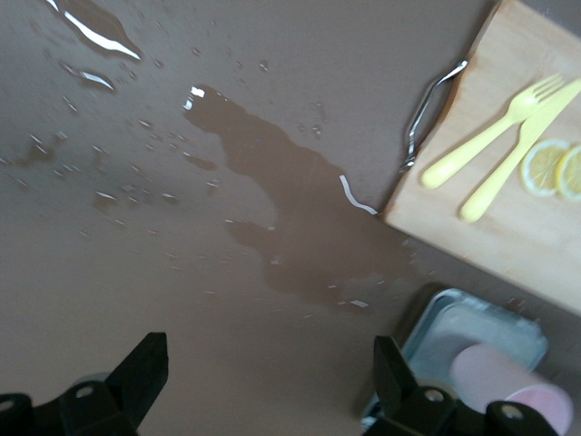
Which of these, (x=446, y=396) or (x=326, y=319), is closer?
(x=446, y=396)

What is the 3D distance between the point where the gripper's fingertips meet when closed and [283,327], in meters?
0.246

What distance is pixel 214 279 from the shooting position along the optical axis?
0.383 meters

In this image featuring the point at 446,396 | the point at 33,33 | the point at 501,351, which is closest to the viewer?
the point at 446,396

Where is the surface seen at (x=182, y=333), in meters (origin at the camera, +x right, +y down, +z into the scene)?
(-0.126, 0.126, 0.395)

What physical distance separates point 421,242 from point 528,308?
0.169m

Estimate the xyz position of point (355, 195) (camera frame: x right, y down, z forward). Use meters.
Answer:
(0.065, -0.028, 0.372)

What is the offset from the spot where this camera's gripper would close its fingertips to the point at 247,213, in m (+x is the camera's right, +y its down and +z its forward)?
(-0.038, -0.070, 0.204)

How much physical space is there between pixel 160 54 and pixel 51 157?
0.146 metres

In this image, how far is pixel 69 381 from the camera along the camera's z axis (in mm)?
398

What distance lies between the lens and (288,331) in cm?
40.5

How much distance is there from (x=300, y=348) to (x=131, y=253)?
0.710ft

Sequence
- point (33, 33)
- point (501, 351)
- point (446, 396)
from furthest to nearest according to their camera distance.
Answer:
point (501, 351) → point (33, 33) → point (446, 396)

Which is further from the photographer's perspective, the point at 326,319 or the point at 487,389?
the point at 326,319

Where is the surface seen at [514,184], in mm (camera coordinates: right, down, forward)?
(230, -39, 364)

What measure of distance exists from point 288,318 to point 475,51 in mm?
334

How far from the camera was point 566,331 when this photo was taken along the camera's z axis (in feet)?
1.433

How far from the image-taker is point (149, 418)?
41.8 cm

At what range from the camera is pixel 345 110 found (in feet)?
1.148

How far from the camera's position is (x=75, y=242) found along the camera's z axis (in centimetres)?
36.1

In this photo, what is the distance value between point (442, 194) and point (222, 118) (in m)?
0.235

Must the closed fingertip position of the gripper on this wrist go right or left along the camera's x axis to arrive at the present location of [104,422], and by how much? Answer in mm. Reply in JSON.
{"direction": "left", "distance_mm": 35}

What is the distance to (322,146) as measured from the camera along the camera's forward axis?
35.7 cm

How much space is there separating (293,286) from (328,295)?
41 millimetres

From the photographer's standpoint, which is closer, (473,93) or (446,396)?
(446,396)

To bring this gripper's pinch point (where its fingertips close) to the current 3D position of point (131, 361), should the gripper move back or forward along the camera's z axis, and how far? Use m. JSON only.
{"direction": "back", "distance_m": 0.042}

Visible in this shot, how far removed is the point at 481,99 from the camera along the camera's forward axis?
34.2cm
